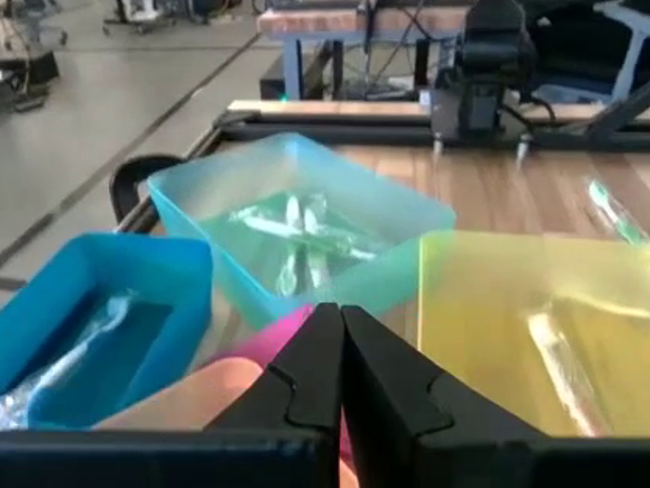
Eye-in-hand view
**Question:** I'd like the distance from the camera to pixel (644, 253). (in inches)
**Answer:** Around 15.1 inches.

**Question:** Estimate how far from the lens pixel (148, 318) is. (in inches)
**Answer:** Around 16.3 inches.

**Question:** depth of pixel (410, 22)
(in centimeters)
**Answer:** Around 155.2 centimeters.

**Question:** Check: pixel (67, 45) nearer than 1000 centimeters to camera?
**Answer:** Yes.

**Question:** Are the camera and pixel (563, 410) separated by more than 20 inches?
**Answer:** No.

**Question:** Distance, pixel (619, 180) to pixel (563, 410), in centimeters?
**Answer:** Around 37.9 centimeters.

